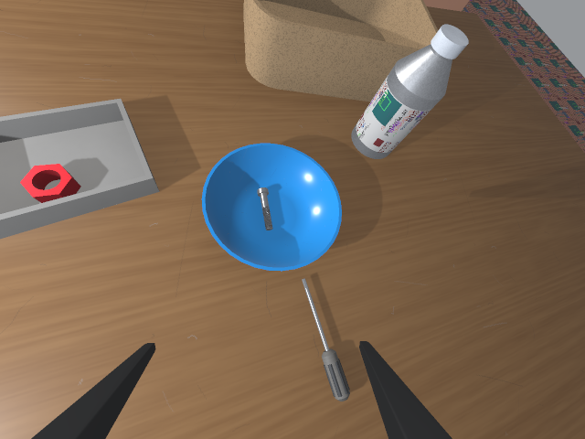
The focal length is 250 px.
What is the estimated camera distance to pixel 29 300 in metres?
0.203

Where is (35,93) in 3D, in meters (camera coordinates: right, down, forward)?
(-0.280, -0.137, 0.272)

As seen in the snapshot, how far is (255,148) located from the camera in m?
0.272

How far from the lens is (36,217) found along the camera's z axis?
212 millimetres

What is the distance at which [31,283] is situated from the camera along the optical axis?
0.680 ft

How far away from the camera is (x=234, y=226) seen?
260 mm

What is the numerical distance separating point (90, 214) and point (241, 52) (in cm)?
30.5

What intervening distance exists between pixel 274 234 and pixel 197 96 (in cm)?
21.0

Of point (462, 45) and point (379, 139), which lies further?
point (379, 139)

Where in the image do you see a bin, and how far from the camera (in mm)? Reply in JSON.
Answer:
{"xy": [331, 51], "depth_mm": 321}

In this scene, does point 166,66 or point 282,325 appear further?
point 166,66

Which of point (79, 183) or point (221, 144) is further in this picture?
point (221, 144)

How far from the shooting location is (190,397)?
204 mm

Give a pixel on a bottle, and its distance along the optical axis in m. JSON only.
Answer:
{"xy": [408, 94], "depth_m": 0.265}

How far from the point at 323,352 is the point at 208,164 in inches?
9.21

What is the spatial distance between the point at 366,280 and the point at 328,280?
45mm

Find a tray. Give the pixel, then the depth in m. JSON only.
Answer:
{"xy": [83, 155], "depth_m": 0.256}

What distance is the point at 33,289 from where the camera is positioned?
0.676 feet

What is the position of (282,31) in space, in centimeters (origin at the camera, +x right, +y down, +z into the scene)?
(-1.1, -22.1, 29.4)

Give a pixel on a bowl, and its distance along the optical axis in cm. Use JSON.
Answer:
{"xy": [290, 207], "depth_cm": 28.9}

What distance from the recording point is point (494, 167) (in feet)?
1.365

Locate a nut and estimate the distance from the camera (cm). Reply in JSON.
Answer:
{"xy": [47, 176], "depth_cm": 23.2}

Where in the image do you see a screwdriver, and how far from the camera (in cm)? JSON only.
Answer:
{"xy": [330, 359], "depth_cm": 22.7}
